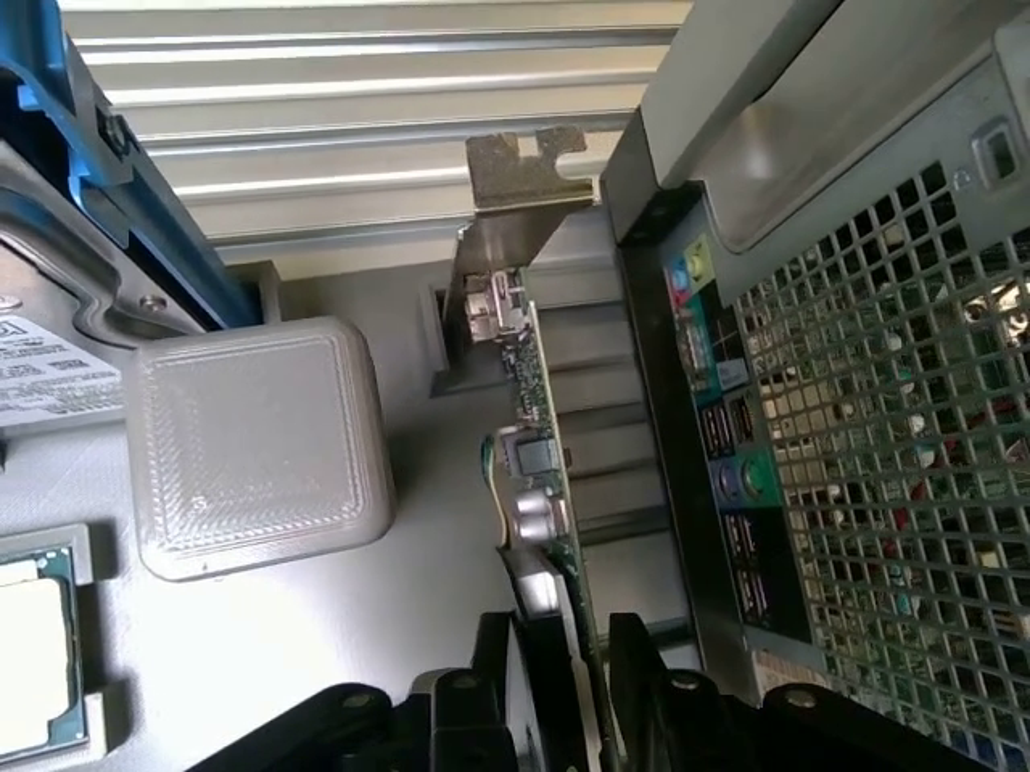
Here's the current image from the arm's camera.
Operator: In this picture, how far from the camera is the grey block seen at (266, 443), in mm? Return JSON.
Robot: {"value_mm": 74}
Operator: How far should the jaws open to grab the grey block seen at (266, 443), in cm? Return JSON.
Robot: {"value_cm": 2.8}
